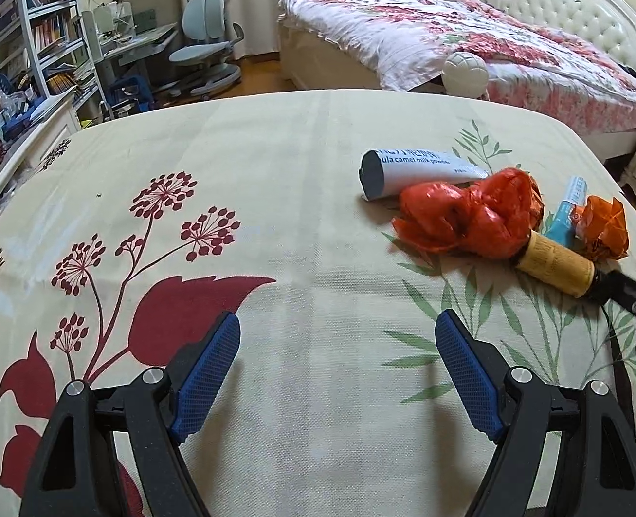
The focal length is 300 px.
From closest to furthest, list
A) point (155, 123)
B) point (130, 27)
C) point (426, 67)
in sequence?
1. point (155, 123)
2. point (426, 67)
3. point (130, 27)

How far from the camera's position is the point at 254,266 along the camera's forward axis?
0.160 meters

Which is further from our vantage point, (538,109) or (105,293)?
(538,109)

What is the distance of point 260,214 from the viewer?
18.3 cm

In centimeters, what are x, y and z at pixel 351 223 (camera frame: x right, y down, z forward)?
(2.0, -2.1, 17.4)

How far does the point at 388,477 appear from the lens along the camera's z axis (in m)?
0.094

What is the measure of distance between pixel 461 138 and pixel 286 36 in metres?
1.965

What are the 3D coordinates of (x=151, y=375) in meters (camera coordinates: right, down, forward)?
(-0.049, 0.035, 0.073)

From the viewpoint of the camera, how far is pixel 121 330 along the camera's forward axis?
138 mm

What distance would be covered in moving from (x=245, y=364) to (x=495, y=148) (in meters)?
0.259

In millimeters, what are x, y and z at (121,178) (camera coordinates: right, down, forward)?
(-182, -69, 227)

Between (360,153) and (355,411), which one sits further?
(360,153)

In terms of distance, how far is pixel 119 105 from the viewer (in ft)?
4.117

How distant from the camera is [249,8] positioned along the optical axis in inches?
73.97

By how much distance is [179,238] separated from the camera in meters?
0.176

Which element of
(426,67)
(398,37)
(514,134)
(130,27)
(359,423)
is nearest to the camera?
(359,423)

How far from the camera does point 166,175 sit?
22.2cm

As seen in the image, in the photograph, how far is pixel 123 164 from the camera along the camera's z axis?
0.793ft

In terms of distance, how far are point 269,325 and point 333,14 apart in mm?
1140

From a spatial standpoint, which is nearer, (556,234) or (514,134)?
(556,234)

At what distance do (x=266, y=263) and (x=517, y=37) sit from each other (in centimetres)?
119.4

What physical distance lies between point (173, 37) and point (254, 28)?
0.789 m

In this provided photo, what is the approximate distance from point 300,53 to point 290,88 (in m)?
0.421
